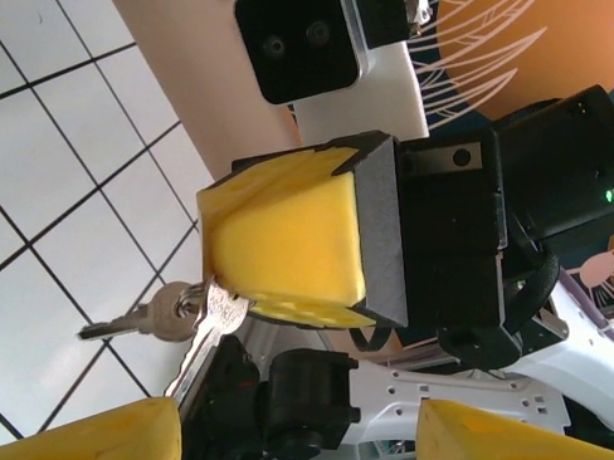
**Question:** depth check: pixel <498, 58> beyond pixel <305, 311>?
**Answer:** yes

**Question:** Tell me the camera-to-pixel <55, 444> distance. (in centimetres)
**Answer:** 7.0

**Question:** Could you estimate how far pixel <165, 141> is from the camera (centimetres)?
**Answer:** 56.7

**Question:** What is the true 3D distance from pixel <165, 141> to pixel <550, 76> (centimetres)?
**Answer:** 44.8

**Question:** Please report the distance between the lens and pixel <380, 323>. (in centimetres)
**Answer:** 14.2

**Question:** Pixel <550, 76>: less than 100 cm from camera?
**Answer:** yes

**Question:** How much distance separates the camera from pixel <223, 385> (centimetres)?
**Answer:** 50.5

